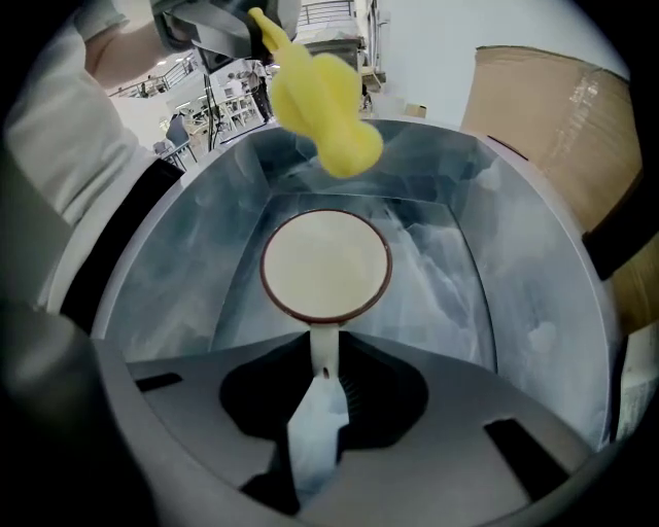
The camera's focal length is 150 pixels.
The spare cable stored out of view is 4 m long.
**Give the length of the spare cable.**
The spare cable is 4 m long.

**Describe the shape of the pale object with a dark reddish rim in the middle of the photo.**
Round, with a straight handle

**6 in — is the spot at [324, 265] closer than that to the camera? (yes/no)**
Yes

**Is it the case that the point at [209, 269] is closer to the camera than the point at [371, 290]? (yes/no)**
No

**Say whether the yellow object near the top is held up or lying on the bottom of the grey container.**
It is held up in the air.

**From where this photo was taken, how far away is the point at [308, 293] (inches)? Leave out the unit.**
3.7

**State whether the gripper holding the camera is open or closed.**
I can't tell for certain, because the gripper's jaws aren't clearly visible.

